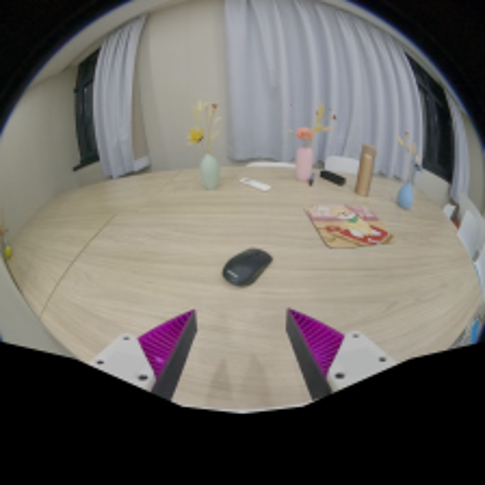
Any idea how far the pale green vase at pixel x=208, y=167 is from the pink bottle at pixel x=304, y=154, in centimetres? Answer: 37.1
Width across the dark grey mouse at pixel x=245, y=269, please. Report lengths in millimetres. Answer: 57
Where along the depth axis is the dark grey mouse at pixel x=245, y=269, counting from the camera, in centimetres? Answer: 33.9
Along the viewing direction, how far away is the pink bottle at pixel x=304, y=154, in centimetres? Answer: 66.3
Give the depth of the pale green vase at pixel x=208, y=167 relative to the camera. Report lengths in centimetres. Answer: 62.4
